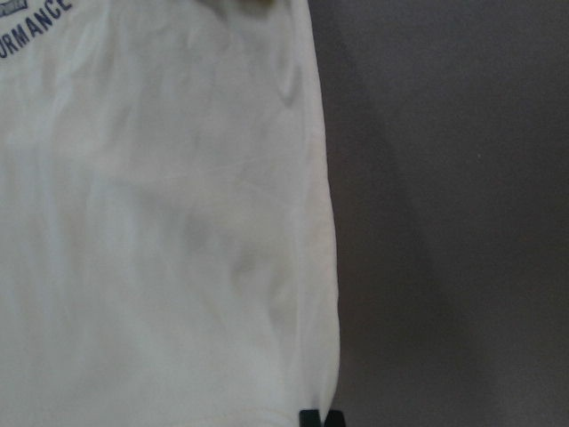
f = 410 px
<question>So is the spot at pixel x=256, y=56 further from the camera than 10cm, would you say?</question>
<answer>Yes</answer>
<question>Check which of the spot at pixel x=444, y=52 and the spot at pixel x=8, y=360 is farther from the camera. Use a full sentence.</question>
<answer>Of the two, the spot at pixel x=444, y=52 and the spot at pixel x=8, y=360, the farther is the spot at pixel x=8, y=360.</answer>
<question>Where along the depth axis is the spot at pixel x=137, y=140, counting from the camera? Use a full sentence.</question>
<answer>The distance between the lens and the spot at pixel x=137, y=140 is 20.7cm.</answer>
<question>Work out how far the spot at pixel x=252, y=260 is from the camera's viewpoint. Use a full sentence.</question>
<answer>The camera is separated from the spot at pixel x=252, y=260 by 19.7cm.</answer>
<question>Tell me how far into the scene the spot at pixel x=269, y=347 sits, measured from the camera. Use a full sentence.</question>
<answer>The spot at pixel x=269, y=347 has a depth from the camera of 19.9cm.</answer>
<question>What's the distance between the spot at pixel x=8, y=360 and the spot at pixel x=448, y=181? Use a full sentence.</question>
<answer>The vector from the spot at pixel x=8, y=360 to the spot at pixel x=448, y=181 has a length of 25.3cm.</answer>
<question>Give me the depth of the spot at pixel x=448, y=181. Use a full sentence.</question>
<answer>The distance from the camera to the spot at pixel x=448, y=181 is 18.1cm.</answer>
